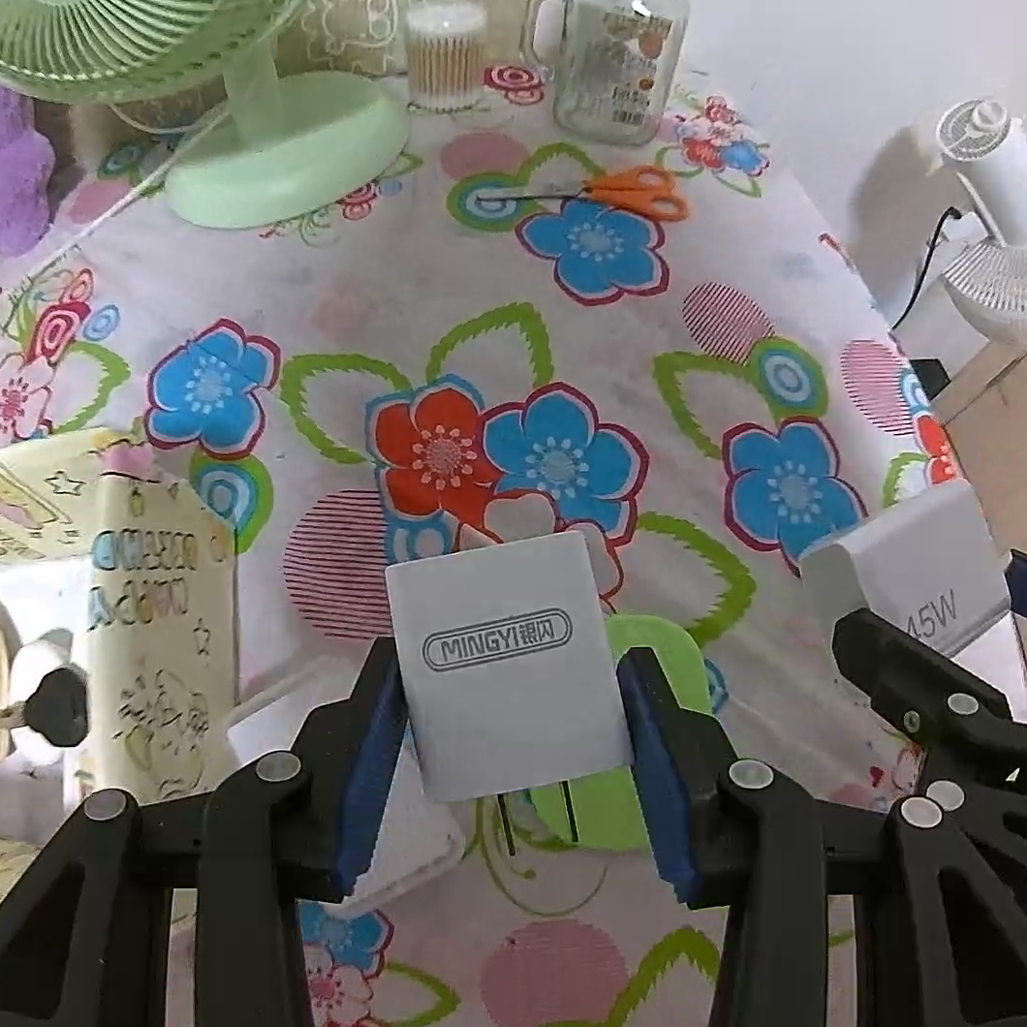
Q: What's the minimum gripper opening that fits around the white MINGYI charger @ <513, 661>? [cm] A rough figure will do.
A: 4 centimetres
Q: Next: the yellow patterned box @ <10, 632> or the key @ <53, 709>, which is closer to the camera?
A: The key
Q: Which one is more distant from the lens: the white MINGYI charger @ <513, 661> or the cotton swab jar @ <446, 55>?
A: The cotton swab jar
